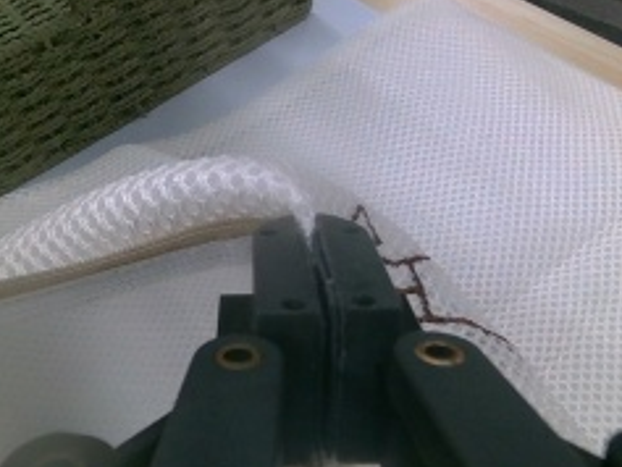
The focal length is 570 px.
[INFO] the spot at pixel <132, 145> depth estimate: 31.3 cm.
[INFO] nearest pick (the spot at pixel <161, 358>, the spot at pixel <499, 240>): The spot at pixel <161, 358>.
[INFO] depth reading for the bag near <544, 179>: 28.3 cm.
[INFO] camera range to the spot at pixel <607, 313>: 24.5 cm.
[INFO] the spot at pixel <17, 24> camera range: 24.8 cm.
